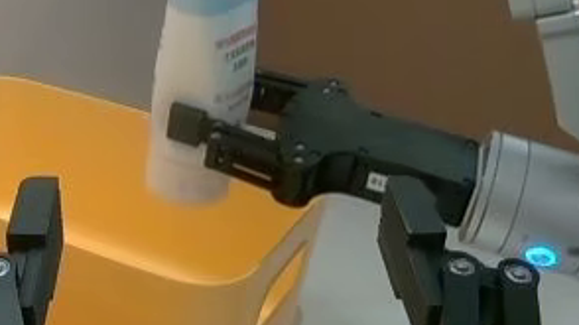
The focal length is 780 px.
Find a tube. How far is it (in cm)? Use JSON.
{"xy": [205, 62], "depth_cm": 37.7}
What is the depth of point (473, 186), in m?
0.356
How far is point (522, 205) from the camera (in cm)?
34.4
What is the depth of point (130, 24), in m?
0.866
